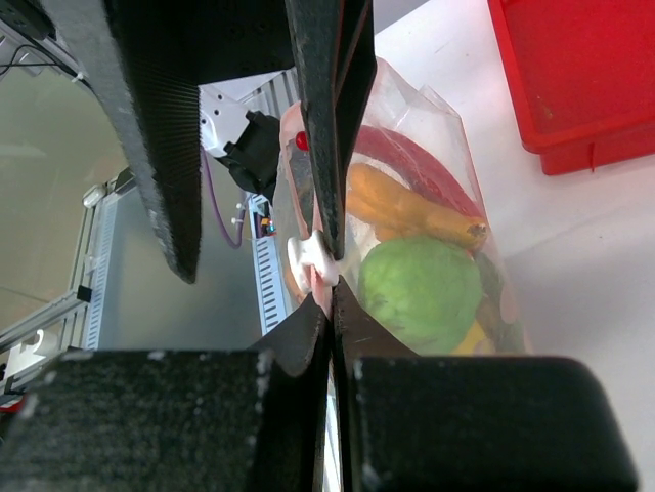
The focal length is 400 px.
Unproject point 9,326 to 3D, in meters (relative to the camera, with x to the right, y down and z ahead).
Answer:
(-0.666, 0.160, 0.816)

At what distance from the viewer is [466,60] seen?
0.559 m

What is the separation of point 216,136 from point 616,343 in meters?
0.454

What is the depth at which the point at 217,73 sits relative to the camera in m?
0.153

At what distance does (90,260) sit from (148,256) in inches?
7.41

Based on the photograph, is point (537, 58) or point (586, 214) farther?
point (537, 58)

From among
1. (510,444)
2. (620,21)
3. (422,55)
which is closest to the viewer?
(510,444)

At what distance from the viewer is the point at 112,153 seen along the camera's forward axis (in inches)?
40.12

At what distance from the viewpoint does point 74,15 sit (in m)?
0.097

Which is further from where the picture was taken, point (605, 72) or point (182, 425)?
point (605, 72)

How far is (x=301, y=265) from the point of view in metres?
0.145

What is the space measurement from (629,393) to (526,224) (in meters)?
0.176

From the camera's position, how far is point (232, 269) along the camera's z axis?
60.5 cm

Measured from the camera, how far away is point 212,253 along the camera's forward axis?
25.34 inches

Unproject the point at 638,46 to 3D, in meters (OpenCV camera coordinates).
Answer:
(0.342, -0.226, 0.443)

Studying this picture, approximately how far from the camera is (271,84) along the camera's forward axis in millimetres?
778

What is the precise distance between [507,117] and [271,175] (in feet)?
0.986
